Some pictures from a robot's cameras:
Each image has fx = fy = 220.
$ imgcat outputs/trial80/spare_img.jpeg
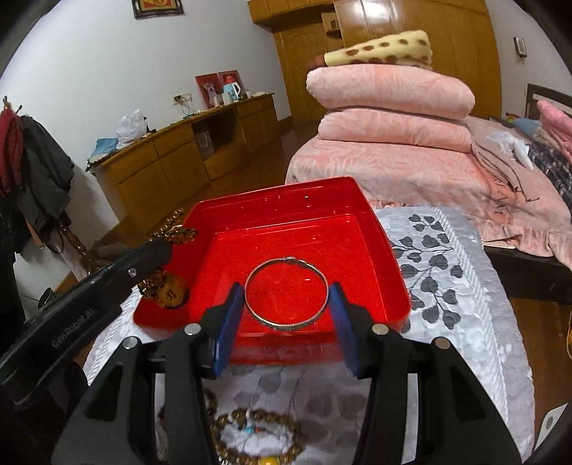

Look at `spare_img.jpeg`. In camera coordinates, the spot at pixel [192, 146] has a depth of 1563 millimetres.
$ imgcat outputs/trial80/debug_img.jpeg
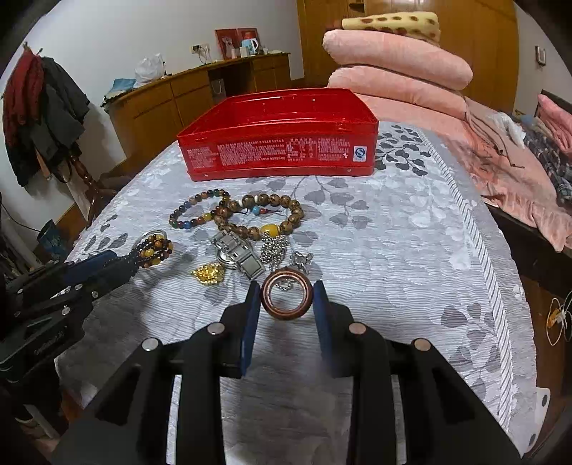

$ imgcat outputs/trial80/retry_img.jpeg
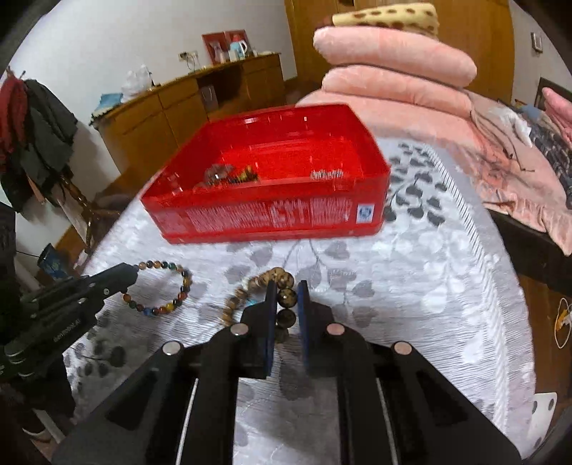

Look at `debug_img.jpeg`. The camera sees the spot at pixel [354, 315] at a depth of 137 millimetres.
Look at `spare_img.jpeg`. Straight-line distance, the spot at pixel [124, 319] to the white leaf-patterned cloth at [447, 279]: 441 millimetres.
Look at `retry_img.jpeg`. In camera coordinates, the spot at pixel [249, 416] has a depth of 112 millimetres.
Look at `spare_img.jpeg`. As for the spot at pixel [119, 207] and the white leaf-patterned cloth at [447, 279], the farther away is the spot at pixel [119, 207].
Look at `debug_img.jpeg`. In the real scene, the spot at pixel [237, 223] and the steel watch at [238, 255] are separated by 56 millimetres, point to point.
